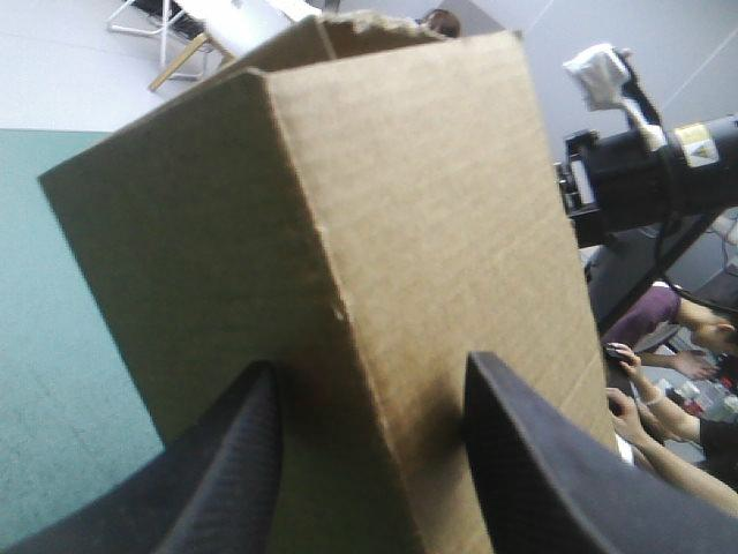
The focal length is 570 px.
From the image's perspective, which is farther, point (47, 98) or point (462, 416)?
point (47, 98)

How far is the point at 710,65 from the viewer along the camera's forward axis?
295.6cm

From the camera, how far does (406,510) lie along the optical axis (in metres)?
0.106

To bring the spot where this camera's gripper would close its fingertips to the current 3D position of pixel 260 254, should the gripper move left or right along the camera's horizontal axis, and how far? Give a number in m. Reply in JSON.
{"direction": "left", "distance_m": 0.021}

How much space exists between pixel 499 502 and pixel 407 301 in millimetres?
39

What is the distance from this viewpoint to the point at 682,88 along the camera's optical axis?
9.884 feet

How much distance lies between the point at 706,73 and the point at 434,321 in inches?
136.46

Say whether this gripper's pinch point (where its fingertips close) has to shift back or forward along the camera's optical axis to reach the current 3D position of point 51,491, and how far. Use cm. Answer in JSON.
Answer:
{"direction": "forward", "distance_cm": 24.7}

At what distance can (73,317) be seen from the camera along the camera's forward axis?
1.592 ft

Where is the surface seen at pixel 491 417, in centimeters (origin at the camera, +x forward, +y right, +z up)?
(9.7, 2.2, -2.9)

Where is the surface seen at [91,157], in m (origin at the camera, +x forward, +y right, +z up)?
(0.129, -0.061, 0.020)

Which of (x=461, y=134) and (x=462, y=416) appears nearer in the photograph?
(x=462, y=416)

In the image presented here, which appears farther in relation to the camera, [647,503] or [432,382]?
[432,382]

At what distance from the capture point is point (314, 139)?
9.8 centimetres

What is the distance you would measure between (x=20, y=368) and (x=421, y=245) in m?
0.406

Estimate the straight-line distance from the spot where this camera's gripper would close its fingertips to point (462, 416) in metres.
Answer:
0.020

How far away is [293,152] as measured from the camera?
94 mm

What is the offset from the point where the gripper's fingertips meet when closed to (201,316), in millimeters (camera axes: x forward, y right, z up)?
(5, -37, 17)

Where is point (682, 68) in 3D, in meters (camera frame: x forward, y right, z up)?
(2.998, 1.651, 0.937)

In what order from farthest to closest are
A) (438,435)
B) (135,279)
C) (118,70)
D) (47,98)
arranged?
1. (118,70)
2. (47,98)
3. (135,279)
4. (438,435)

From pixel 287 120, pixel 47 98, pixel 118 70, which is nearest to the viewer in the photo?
pixel 287 120

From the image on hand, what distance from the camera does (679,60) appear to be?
9.821ft

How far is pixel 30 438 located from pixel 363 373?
0.375m

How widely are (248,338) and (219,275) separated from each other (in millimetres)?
14

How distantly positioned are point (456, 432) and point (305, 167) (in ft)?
0.214

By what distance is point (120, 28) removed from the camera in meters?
4.091

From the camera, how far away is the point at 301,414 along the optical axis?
114 mm
